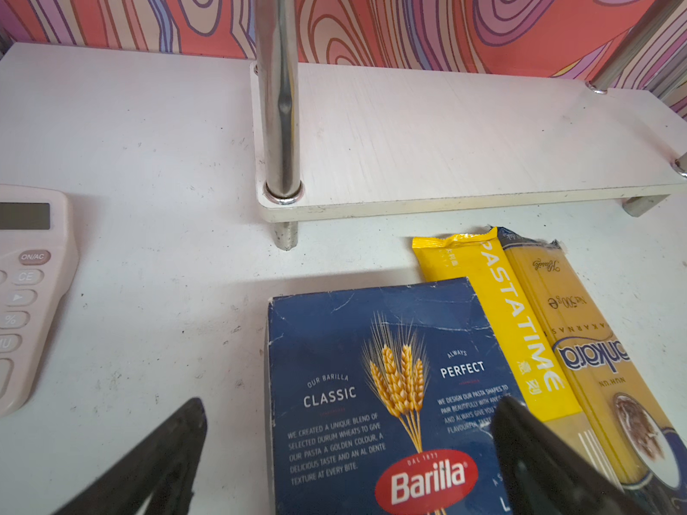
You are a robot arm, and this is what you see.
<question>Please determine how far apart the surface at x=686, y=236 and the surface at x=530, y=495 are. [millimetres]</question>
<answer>about 503 millimetres</answer>
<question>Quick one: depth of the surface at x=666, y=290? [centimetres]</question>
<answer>about 31.6 centimetres</answer>
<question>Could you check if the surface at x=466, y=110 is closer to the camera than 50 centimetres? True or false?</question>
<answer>true</answer>
